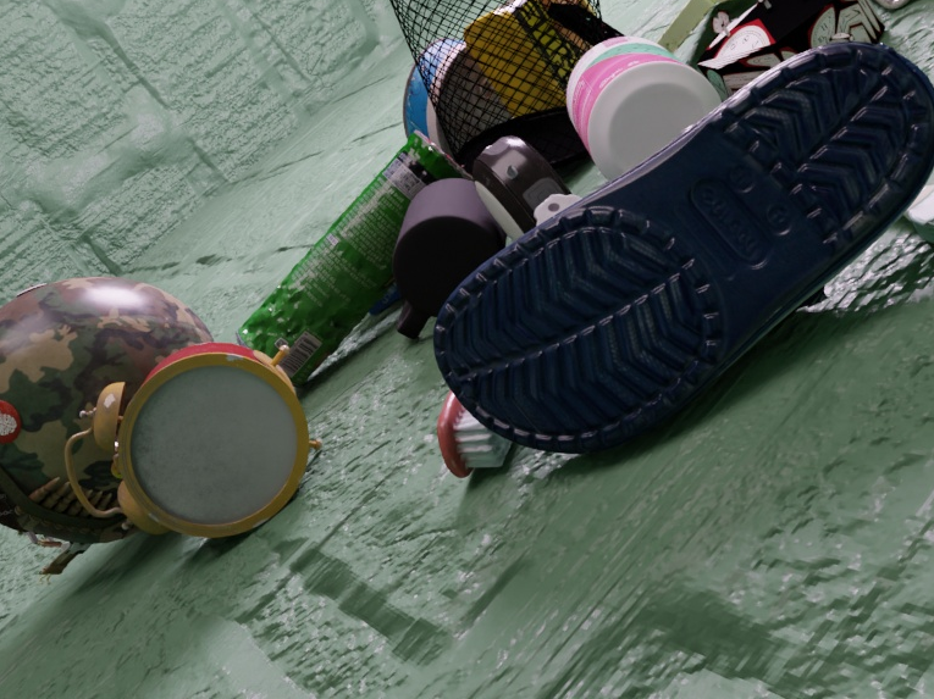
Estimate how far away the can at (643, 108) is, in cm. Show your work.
Opposite edges: (589, 156), (701, 74)
True size parallel to the image plane ≈ 9.7 cm
Apparent size = √((701 - 589)² + (156 - 74)²) = 139 px
Focal length ≈ 1120 px
Distance = focal length × true size / apparent size = 1120 × 9.7 / 139 = 78.2 cm
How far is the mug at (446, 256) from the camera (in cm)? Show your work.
Opposite edges: (499, 225), (397, 330)
True size parallel to the image plane ≈ 10.7 cm
Apparent size = √((499 - 397)² + (330 - 225)²) = 146 px
Distance = focal length × true size / apparent size = 1120 × 10.7 / 146 = 82.1 cm
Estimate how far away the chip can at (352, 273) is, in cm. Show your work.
Opposite edges: (445, 153), (265, 355)
True size parallel to the image plane ≈ 21.6 cm
Apparent size = √((445 - 265)² + (355 - 153)²) = 271 px
Distance = focal length × true size / apparent size = 1120 × 21.6 / 271 = 89.3 cm
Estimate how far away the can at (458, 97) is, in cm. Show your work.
Opposite edges: (419, 55), (480, 149)
True size parallel to the image plane ≈ 11.2 cm
Apparent size = √((480 - 419)² + (149 - 55)²) = 112 px
Distance = focal length × true size / apparent size = 1120 × 11.2 / 112 = 112.0 cm
